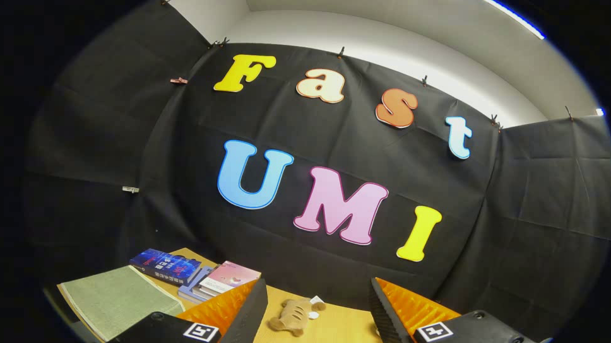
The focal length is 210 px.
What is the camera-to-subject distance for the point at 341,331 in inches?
19.52

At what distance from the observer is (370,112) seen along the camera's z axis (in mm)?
979

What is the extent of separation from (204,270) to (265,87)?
3.508 ft

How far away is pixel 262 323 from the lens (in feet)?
1.58

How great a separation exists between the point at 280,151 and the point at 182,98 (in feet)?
2.83

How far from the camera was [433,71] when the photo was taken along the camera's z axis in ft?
3.54

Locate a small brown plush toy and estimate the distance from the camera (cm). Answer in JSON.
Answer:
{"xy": [291, 315], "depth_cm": 49.8}

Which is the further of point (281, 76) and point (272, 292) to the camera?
point (281, 76)

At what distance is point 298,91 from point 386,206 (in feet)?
2.64

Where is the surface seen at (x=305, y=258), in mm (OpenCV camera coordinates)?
(-4, 449, 856)

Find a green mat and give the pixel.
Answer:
[115,299]

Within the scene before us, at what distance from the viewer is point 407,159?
36.28 inches

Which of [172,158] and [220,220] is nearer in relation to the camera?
[220,220]

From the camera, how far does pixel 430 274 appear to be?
823 mm

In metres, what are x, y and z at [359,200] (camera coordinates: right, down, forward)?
(0.240, 0.144, 0.891)

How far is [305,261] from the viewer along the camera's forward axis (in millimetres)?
853

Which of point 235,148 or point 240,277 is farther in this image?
point 235,148

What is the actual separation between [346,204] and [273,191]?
334 millimetres

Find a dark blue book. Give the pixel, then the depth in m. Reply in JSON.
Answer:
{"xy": [165, 265], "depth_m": 0.572}

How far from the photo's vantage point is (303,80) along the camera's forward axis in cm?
104.8
